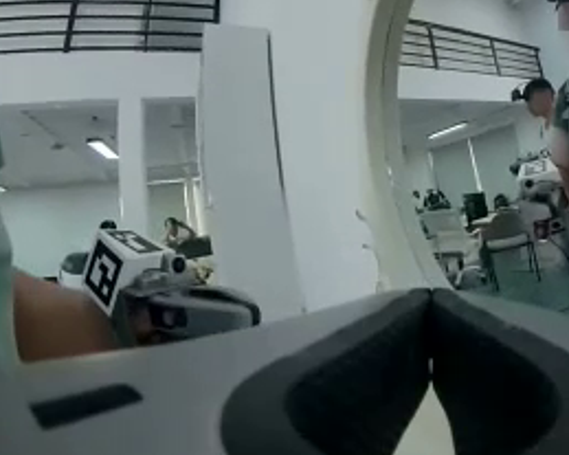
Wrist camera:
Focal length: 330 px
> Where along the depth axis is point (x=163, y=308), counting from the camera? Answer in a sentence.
Looking through the camera, point (x=163, y=308) is about 0.340 meters away.
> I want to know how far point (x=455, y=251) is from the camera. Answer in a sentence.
The distance from the camera to point (x=455, y=251) is 0.429 meters.
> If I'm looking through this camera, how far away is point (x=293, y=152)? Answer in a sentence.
In camera coordinates, point (x=293, y=152) has a depth of 1.021 meters.
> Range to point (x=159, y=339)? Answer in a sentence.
The distance between the camera and point (x=159, y=339) comes out to 0.355 meters.
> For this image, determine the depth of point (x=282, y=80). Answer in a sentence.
Looking through the camera, point (x=282, y=80) is about 1.043 meters away.
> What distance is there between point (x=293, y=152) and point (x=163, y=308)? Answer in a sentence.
The direct distance between point (x=293, y=152) and point (x=163, y=308) works out to 0.756 meters.
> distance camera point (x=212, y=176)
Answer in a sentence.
From the lens, point (x=212, y=176) is about 1.172 meters away.
